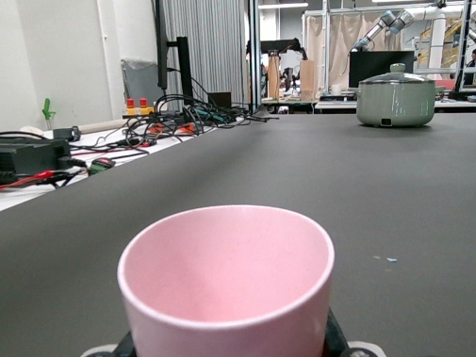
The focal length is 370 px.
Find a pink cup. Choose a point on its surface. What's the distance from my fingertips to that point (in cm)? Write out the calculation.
Where the fingertips would meet: pixel (241, 338), depth ≈ 16.4 cm
Pink cup: pixel (224, 285), depth ≈ 15.1 cm
Forward = object depth − fingertip depth = 15.1 − 16.4 = -1.3 cm
Right of the fingertips ≈ -0.6 cm
Down from the fingertips ≈ -2.7 cm
Distance = √(forward² + right² + down²) = √((-1.3)² + (-0.6)² + (-2.7)²) = 3.1 cm
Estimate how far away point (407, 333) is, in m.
0.197
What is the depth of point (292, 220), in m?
0.135
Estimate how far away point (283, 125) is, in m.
1.292
